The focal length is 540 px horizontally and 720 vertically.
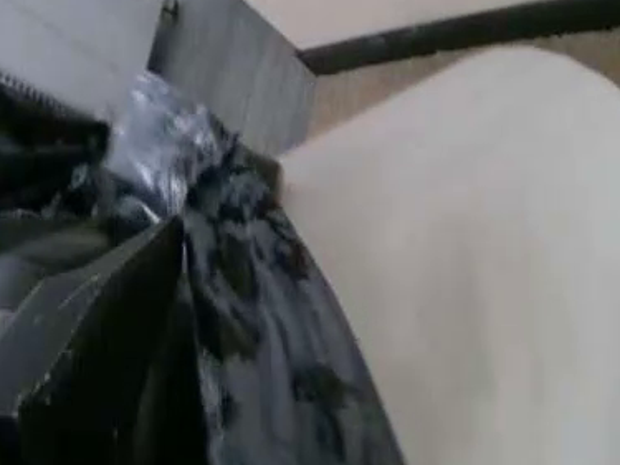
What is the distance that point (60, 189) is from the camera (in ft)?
3.896

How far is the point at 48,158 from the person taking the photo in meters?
1.179

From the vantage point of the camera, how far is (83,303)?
0.091m

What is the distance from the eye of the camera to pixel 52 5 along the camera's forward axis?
1246 mm

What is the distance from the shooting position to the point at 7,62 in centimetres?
119.5

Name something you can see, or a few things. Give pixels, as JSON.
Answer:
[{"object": "trash bin", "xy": [528, 318]}]
